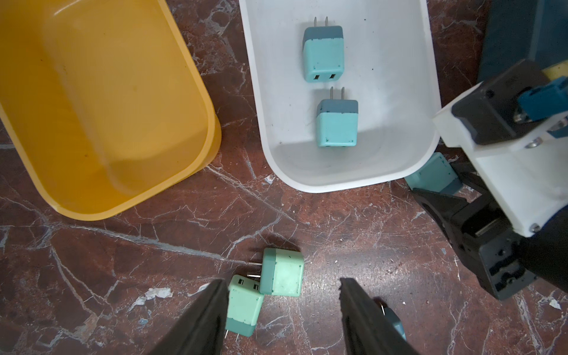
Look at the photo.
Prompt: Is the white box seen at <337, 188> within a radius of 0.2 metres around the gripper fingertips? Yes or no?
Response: yes

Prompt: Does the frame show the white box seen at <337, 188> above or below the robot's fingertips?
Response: above

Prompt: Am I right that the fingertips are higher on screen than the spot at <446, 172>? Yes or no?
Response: no

